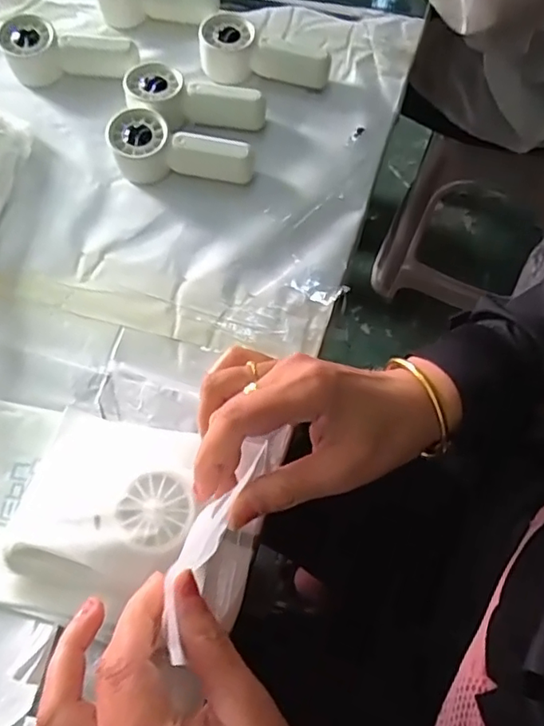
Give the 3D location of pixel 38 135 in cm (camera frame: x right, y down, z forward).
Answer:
(-19.1, -18.7, 46.6)

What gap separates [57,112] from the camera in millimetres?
472

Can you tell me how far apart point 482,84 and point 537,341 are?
0.48m

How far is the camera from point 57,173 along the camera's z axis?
454 mm

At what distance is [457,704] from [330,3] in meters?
0.58

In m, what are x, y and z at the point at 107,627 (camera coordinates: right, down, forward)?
(-0.092, 0.149, 0.317)

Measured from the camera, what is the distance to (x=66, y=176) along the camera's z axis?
45.2 centimetres

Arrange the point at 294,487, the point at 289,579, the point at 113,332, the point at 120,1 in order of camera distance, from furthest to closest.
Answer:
the point at 120,1, the point at 289,579, the point at 113,332, the point at 294,487

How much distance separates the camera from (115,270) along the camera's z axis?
41.7 cm

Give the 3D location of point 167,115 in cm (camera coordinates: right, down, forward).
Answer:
(-8.4, -19.9, 45.3)

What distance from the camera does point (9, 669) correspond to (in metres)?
0.31

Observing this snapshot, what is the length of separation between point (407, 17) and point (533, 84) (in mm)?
214

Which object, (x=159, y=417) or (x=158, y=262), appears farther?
(x=158, y=262)

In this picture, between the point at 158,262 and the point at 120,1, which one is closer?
the point at 158,262

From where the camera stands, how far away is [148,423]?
36.6 cm

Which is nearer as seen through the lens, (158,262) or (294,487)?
(294,487)

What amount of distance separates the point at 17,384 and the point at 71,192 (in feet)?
0.54

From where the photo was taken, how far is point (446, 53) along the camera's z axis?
26.08 inches

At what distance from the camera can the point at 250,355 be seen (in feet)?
1.13

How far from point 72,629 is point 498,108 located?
719 millimetres

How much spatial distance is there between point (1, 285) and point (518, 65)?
589 millimetres

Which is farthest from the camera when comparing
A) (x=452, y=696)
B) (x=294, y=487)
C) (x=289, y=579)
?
(x=289, y=579)

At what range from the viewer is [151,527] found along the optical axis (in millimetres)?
310
